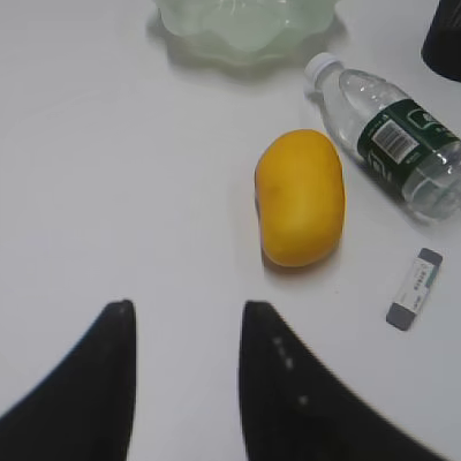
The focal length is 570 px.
1. A box must be placed so both the mango and the bottle at x=372, y=118 are to its right in the image. Which one should it sit just beside, the bottle at x=372, y=118 or the mango?
the mango
2. To guard the mango against a sideways collision with the bottle at x=372, y=118, on which side of the mango should a bumper go, right or left?
right
3. Using the usual image convention with the origin at the top-left corner, which has a smaller row index: the mango or the bottle at x=372, y=118?
the bottle
